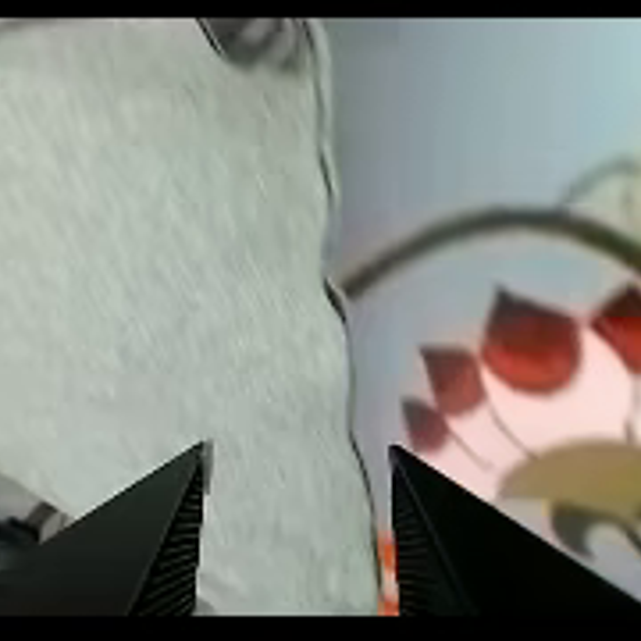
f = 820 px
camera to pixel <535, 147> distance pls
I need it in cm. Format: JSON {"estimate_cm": 20.5}
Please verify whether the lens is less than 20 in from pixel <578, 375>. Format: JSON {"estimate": true}
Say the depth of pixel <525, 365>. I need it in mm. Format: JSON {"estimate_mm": 230}
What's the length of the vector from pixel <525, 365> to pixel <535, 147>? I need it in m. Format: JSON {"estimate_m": 0.060}
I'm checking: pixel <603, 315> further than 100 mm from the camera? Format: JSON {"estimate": true}
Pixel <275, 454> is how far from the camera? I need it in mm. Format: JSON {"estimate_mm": 330}
